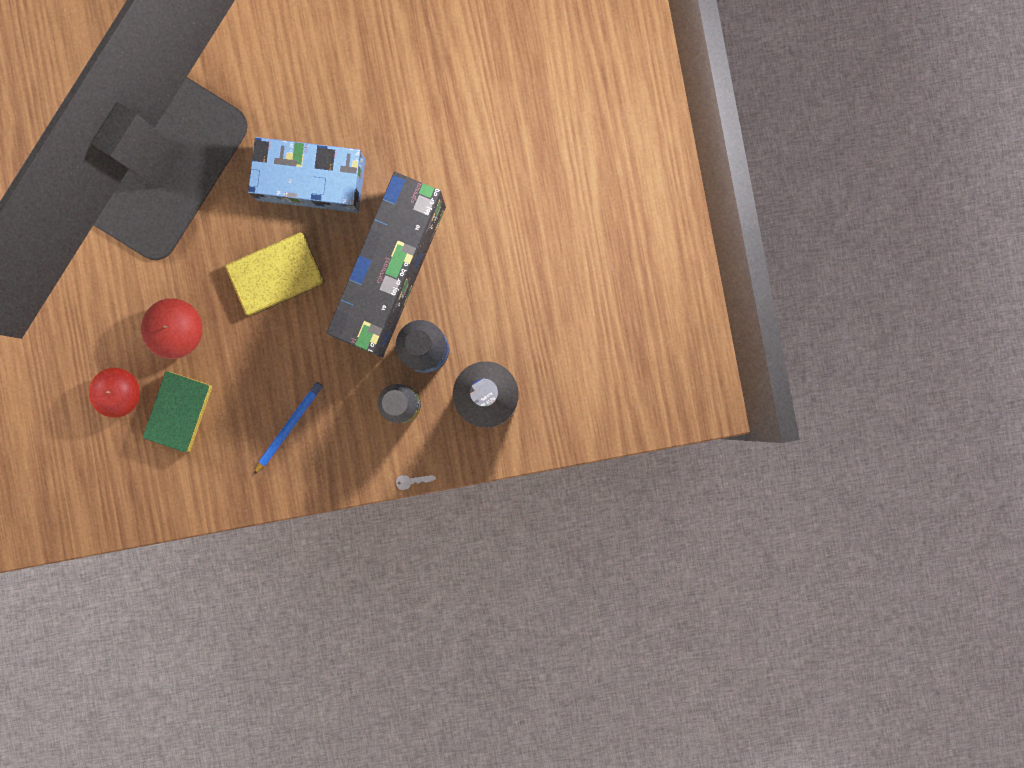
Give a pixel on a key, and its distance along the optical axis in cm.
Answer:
[409, 481], 223.1 cm

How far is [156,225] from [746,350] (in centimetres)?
74.9

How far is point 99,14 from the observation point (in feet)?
7.376

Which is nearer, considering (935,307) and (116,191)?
(116,191)

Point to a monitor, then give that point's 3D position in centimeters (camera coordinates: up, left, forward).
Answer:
[106, 127], at (28.2, 44.6, 196.4)

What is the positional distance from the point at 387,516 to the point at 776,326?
1.141 m

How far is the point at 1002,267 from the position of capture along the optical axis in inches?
117.27

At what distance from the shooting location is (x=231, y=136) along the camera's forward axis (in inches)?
87.97

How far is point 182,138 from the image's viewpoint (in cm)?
223.4

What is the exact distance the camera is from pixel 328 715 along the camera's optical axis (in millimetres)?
2962

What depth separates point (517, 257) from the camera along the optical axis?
7.352 feet

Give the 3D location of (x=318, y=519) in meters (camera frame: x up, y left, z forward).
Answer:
(-0.226, 0.322, 2.969)

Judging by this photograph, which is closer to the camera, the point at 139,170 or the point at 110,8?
the point at 139,170

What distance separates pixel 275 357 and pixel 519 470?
1.107 ft

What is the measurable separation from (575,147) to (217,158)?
0.449 m

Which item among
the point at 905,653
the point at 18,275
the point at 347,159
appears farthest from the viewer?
the point at 905,653

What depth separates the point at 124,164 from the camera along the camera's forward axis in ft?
6.665

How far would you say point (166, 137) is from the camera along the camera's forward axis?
7.331 feet

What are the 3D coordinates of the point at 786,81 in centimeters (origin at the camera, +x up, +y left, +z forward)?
(50.6, -46.0, 298.6)
